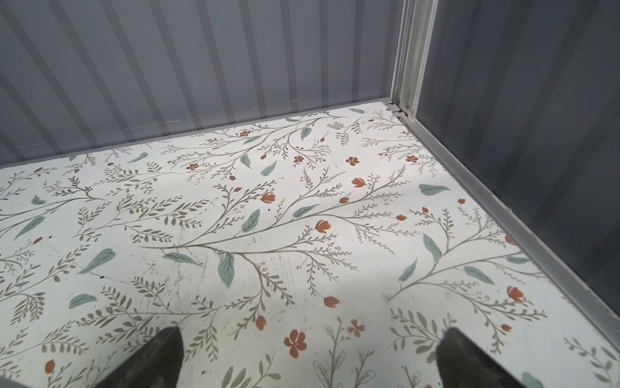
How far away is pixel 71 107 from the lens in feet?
1.301

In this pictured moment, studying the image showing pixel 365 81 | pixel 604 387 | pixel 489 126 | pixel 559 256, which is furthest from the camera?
pixel 365 81

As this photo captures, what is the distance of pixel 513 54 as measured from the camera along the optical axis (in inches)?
10.98

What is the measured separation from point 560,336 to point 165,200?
380 millimetres

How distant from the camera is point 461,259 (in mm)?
232

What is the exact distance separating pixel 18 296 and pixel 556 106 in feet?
1.707

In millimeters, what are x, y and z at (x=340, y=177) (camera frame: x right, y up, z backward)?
(36, 19, -319)

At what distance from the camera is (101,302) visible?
22.7 centimetres

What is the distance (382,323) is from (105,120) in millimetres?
482

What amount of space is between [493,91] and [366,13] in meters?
0.215

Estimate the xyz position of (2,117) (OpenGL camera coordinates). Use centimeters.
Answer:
(-45.0, 10.5, -38.5)

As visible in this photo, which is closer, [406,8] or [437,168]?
[437,168]

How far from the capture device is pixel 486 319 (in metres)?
0.197

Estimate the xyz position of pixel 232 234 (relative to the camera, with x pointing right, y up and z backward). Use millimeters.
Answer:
(-79, -39, -270)

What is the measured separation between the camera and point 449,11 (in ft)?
1.175

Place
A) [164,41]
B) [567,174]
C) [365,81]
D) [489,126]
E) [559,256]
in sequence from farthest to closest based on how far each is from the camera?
[365,81], [164,41], [489,126], [559,256], [567,174]

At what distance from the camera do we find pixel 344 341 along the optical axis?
0.634ft

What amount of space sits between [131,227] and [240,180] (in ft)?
0.410

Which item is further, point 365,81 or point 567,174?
point 365,81

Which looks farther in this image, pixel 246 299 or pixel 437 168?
pixel 437 168

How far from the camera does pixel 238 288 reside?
0.228m

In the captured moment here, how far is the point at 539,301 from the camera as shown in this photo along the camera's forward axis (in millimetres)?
203

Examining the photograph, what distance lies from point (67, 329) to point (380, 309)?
0.823 ft
